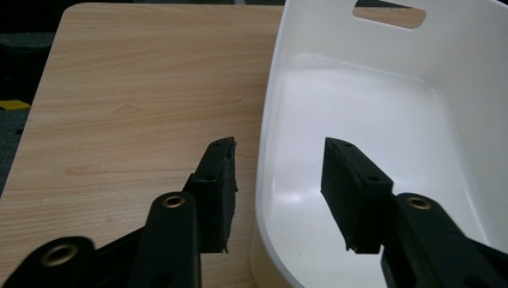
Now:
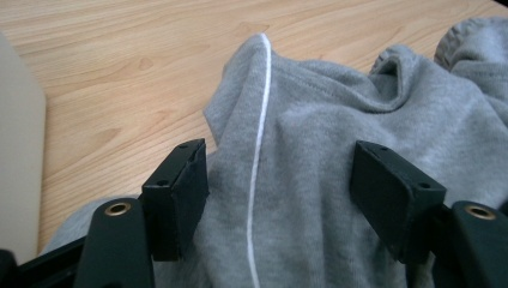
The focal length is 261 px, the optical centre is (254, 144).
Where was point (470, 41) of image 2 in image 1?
out of view
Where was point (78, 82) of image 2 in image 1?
[374, 90]
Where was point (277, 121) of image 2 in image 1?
out of view
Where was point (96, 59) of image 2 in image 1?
[378, 76]
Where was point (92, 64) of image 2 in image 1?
[377, 79]
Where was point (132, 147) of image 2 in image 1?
[426, 146]
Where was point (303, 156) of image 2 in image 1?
out of view
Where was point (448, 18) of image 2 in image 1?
out of view
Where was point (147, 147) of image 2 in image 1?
[436, 149]
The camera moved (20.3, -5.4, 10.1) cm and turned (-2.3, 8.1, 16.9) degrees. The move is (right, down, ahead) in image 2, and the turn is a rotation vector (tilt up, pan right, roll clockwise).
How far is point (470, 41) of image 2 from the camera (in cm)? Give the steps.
Same point in image 1: out of view, so can't triangulate
Depth ≈ 14.3 cm
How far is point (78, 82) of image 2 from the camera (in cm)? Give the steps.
Same point in image 1: (374, 90)
Lens distortion: small
Corrected for the turn = (374, 90) rotated by (2.3, -8.1, -16.9) degrees = (312, 56)
Parallax in x = 312 − 78 = 234 px
Pixels from centre = 312 − 254 = 58 px
Depth = (focal length × move right − pixels from centre × move ahead) / parallax = (261 × 20.3 − 58 × 10.1) / 234 = (5298.3 − 585.8) / 234 = 4712.5 / 234 = 20.1 cm
